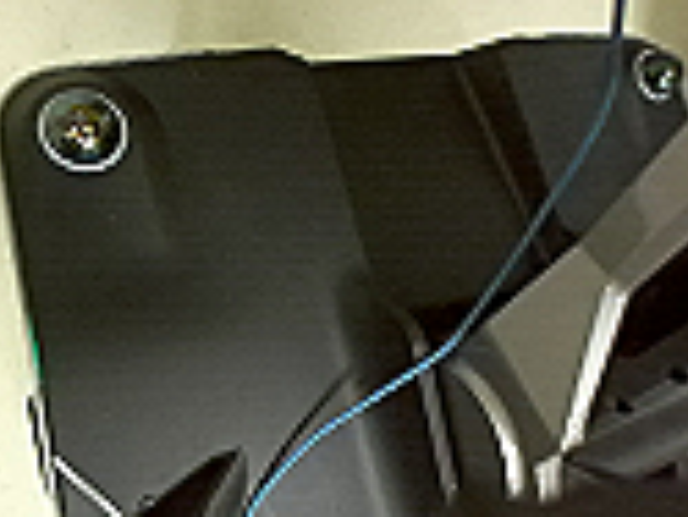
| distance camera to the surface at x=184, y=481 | 115 millimetres |
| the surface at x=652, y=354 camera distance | 233 millimetres |
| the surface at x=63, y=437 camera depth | 283 millimetres |
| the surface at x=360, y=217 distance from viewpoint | 410 millimetres |
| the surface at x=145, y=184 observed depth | 328 millimetres |
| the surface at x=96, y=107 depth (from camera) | 313 millimetres |
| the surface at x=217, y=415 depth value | 311 millimetres |
